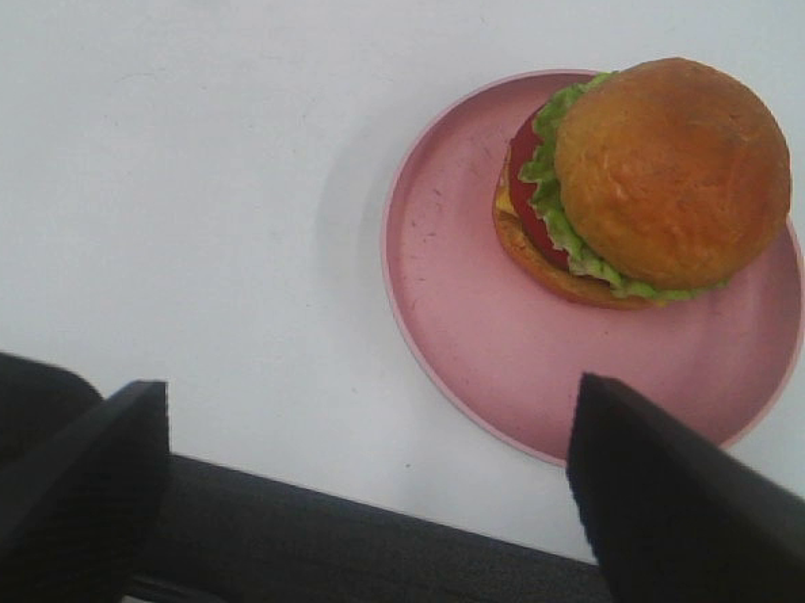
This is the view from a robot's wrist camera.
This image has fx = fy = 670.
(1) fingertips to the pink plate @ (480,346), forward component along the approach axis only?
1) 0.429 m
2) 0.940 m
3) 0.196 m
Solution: 3
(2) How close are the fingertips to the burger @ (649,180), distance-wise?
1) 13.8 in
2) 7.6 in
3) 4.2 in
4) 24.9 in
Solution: 2
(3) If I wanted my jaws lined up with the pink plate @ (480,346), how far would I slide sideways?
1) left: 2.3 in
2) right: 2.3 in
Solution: 2
